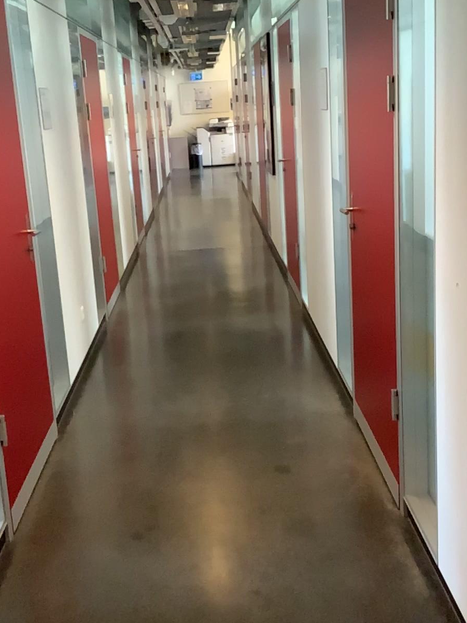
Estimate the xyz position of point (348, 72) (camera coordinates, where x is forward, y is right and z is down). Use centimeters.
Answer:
(359, 50, -104)

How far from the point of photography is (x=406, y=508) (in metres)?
3.13

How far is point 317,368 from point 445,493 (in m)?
2.45

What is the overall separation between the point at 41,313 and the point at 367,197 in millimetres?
1687

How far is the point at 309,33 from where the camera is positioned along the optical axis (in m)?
4.47

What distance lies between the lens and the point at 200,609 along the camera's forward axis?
8.70 ft

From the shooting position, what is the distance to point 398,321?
121 inches

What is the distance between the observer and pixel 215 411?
14.3 ft

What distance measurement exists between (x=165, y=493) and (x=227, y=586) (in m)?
0.75

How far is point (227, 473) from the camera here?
361 cm

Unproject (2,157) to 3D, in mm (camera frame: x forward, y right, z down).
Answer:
(3399, -963, -638)

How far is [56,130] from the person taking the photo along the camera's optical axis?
4503 millimetres

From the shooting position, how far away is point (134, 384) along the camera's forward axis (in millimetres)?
4861

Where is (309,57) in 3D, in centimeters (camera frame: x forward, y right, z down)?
(453, 42, -140)

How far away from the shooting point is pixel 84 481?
3.60 metres
